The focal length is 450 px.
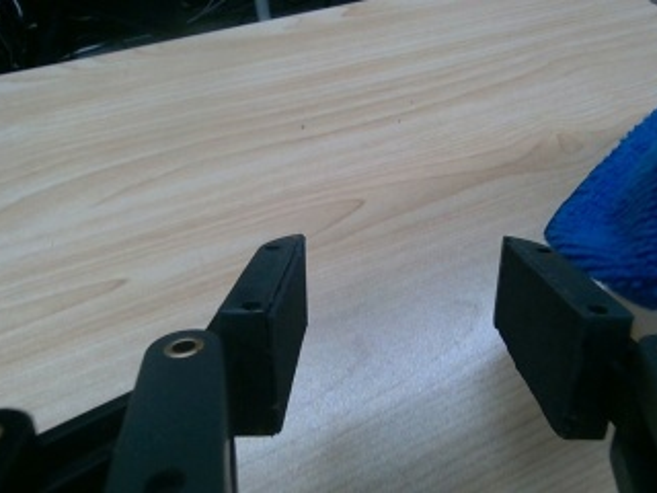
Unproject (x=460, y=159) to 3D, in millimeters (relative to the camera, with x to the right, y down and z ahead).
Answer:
(62, -41, 203)

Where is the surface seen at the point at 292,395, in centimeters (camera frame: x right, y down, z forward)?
(-1.1, 4.7, 14.2)

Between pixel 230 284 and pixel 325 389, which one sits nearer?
pixel 325 389

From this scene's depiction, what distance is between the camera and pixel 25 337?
6.42 inches

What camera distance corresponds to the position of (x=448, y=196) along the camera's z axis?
18.9cm

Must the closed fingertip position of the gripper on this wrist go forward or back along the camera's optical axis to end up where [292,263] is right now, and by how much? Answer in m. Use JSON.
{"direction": "back", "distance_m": 0.019}

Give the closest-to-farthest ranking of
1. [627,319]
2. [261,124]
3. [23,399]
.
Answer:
[627,319], [23,399], [261,124]

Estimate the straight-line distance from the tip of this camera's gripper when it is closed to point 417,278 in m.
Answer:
0.06

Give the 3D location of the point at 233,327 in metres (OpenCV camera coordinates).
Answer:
(-0.016, 0.014, 0.076)

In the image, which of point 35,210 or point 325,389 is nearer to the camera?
point 325,389

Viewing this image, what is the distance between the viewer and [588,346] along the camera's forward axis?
2.70 inches

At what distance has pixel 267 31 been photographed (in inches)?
11.29

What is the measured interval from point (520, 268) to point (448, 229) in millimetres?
88

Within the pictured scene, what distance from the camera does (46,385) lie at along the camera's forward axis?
0.15 metres

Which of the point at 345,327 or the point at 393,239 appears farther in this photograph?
the point at 393,239

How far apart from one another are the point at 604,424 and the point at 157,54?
11.58 inches

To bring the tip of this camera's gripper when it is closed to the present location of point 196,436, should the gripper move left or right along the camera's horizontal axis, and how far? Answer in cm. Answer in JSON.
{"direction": "left", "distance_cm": 3.3}

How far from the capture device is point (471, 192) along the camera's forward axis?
19.0cm

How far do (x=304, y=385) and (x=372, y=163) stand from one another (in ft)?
0.35

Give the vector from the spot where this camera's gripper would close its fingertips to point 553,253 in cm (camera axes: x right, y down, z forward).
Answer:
(3.0, -0.6, -2.1)

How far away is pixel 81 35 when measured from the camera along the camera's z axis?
1.59m

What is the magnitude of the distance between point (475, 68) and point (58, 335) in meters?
0.24

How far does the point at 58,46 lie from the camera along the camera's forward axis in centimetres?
143.7

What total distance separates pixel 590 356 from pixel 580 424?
0.043 ft

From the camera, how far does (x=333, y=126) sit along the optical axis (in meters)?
0.22

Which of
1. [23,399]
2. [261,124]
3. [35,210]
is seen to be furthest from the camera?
[261,124]
